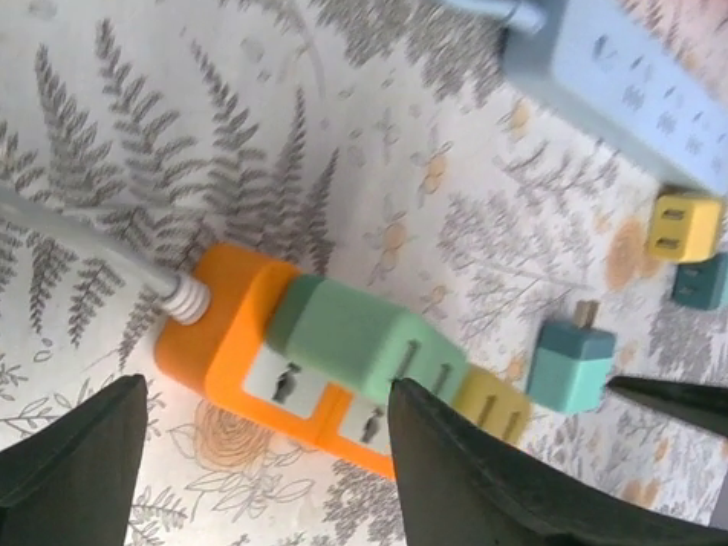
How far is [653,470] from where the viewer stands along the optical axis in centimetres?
55.7

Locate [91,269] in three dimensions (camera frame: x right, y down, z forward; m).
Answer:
(-0.081, -0.001, 0.187)

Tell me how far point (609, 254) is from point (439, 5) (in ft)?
0.694

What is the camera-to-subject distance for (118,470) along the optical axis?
0.377 feet

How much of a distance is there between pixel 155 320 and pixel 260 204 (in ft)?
0.178

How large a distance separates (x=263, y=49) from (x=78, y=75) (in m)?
0.064

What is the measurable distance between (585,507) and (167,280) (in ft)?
0.468

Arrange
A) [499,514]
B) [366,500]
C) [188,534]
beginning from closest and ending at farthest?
[499,514], [188,534], [366,500]

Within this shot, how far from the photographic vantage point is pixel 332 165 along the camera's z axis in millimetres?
247

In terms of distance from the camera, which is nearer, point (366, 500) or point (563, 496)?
point (563, 496)

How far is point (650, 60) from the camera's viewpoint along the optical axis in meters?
0.339

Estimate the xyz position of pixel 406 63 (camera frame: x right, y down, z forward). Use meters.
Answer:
(0.015, -0.081, 0.263)

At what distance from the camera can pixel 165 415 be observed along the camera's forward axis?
215 millimetres

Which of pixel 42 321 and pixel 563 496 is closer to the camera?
pixel 563 496

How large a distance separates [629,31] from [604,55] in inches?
0.98

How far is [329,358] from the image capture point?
0.177m

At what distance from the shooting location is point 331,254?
255mm

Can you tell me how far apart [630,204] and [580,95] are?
142mm

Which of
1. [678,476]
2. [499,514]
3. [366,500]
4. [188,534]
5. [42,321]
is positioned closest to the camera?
[499,514]

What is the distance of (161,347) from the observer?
0.204 meters

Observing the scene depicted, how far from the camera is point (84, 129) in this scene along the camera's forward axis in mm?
178

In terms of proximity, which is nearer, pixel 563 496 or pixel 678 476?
pixel 563 496

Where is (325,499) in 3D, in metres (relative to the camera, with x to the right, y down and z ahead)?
(-0.017, 0.098, 0.281)
